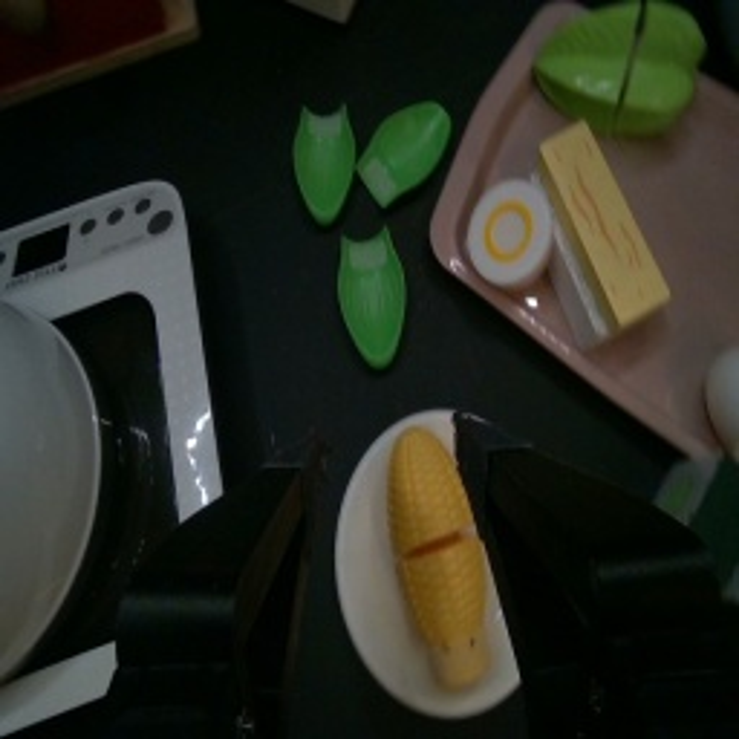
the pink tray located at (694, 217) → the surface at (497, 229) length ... 12 centimetres
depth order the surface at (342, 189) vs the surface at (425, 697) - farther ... the surface at (342, 189)
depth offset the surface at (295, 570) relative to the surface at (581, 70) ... -12 centimetres
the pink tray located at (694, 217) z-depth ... 25 centimetres
